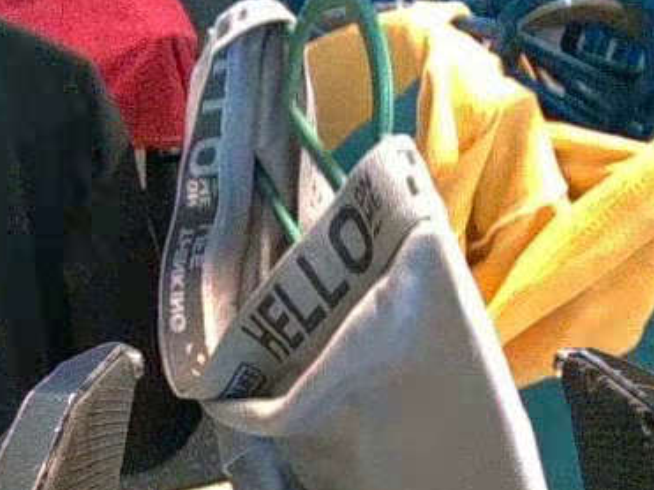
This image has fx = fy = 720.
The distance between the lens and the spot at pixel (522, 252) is 21.7 cm.
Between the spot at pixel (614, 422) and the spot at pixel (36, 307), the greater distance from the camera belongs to the spot at pixel (36, 307).
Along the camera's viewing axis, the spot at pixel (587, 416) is 10.3 cm out.
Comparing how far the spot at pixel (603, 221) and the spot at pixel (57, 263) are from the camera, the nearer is the spot at pixel (603, 221).
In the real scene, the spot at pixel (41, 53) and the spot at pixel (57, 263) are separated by 10.4 cm, point to point.
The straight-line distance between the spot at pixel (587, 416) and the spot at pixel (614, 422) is 0.8 cm.
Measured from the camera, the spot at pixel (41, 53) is 32.0 cm away.
